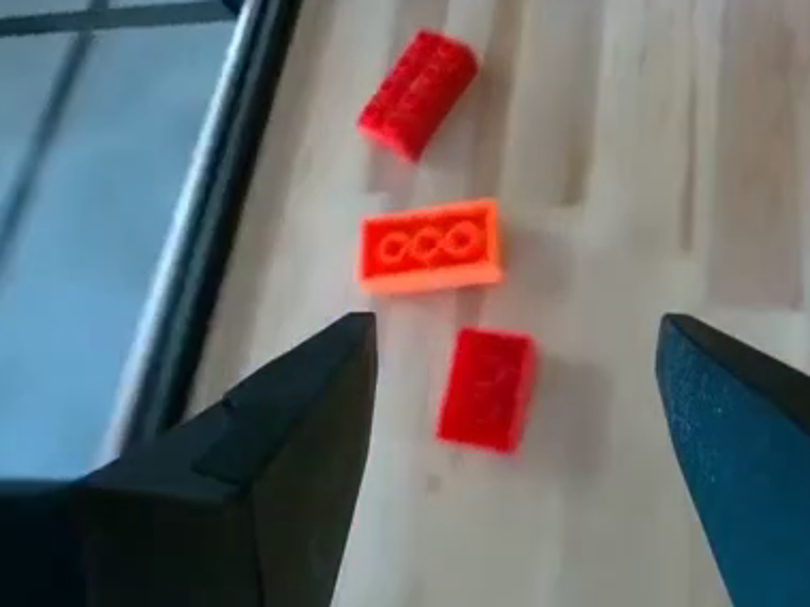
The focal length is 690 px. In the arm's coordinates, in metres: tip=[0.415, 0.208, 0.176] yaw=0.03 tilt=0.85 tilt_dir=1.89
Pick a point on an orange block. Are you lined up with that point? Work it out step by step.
Orange block: at (430, 246)
Where the gripper would land if lowered vertically: (643, 474)
Offset right in the picture ≈ -0.083 m
Offset up in the picture ≈ 0.100 m
Picture right, in the arm's axes = (cos(yaw), sin(yaw)) = (cos(0.03), sin(0.03)) = (1.000, 0.030)
Picture up, in the arm's axes = (-sin(yaw), cos(yaw)) = (-0.030, 1.000)
Move = offset right * picture right + offset up * picture up = -0.083 * (1.000, 0.030) + 0.100 * (-0.030, 1.000) = (-0.086, 0.098) m
Target = tip + move = (0.415, 0.208) + (-0.086, 0.098) = (0.329, 0.306) m
Distance to move = sqrt((-0.086)^2 + 0.098^2) = 0.130 m
Lined up (within 0.02 m)? 0.130 >= 0.02, so no
